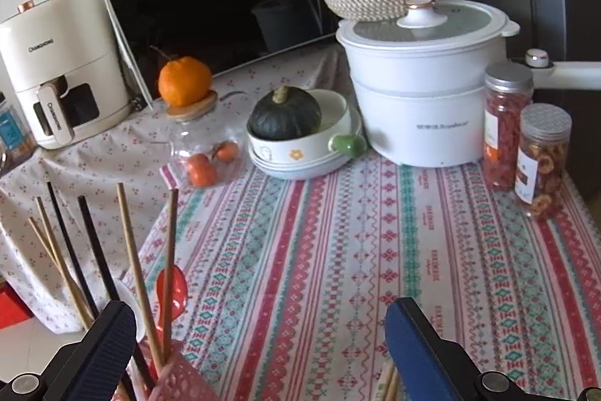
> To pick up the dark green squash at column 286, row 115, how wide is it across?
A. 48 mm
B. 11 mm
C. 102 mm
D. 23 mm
C. 102 mm
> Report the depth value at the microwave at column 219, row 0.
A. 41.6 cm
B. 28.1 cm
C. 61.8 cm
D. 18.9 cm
C. 61.8 cm
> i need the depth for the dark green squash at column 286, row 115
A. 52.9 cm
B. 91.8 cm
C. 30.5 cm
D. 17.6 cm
A. 52.9 cm
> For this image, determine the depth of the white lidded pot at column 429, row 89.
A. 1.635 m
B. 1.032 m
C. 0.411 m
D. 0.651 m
C. 0.411 m
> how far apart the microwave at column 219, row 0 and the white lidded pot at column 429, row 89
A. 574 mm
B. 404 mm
B. 404 mm
